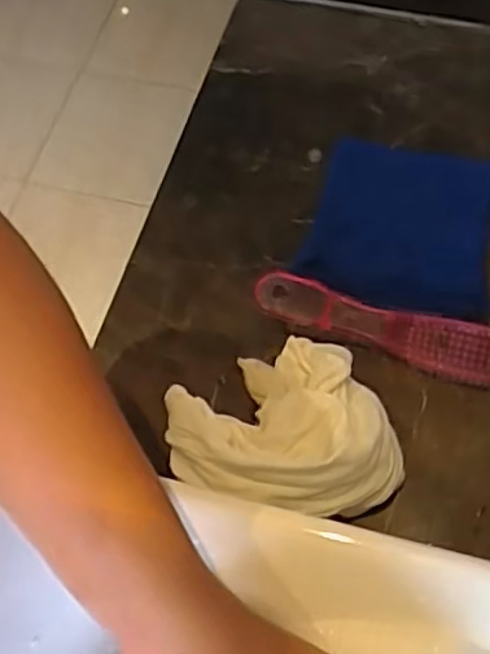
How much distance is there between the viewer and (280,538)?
0.364m

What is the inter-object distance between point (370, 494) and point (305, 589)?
10.2cm

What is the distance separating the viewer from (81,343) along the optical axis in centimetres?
33.6

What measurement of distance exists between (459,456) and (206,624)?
28.2 cm

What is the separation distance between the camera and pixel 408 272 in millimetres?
534

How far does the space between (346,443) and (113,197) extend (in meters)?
1.121

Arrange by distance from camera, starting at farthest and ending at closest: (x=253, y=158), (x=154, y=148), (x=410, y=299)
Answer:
(x=154, y=148) → (x=253, y=158) → (x=410, y=299)

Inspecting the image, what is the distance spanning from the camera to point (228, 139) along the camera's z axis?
0.635m

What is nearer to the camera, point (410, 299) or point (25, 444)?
point (25, 444)

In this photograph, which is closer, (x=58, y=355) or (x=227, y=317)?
(x=58, y=355)

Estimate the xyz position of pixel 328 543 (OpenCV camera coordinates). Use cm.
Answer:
(4.3, 11.1, 36.2)

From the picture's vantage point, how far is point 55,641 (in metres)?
0.372

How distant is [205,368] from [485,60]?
1.245 feet

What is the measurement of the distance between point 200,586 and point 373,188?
38.0 cm

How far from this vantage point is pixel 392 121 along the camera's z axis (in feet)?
2.066

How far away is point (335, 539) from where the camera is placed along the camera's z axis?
1.187 feet

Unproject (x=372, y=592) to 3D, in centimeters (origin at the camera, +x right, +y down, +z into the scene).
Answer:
(6.5, 13.5, 35.6)

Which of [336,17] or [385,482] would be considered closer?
[385,482]

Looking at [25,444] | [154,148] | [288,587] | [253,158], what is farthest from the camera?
[154,148]

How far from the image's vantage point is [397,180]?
579mm

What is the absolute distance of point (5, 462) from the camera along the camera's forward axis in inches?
11.91

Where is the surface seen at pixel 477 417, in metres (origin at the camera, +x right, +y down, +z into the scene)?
(0.167, 0.065, 0.503)

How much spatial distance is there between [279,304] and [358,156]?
15.4 centimetres
